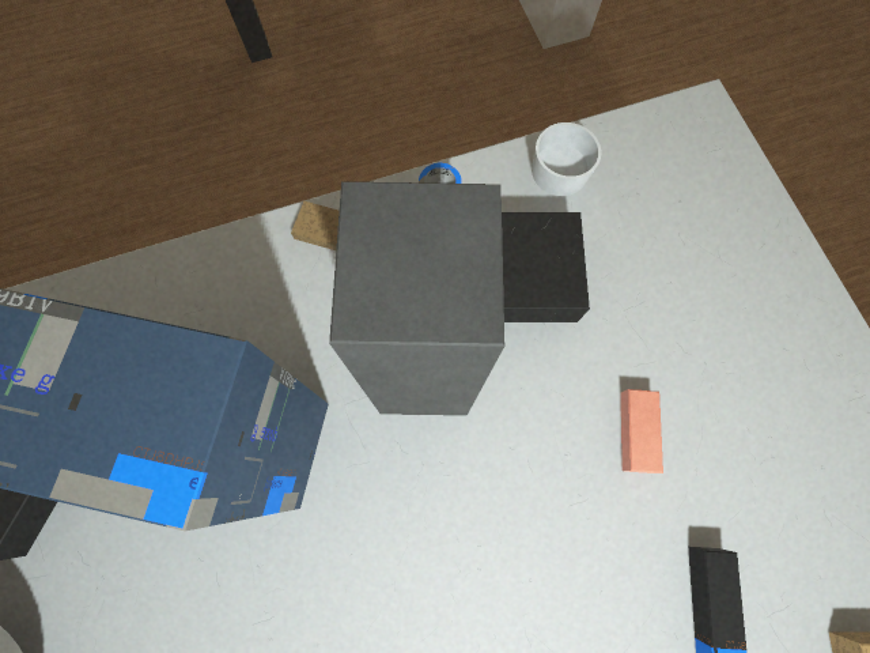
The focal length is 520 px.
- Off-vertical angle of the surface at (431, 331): 90°
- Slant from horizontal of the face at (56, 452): 0°
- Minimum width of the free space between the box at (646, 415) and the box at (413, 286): 10.5 centimetres
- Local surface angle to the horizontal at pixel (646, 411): 0°
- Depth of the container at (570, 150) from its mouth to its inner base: 2.2 centimetres
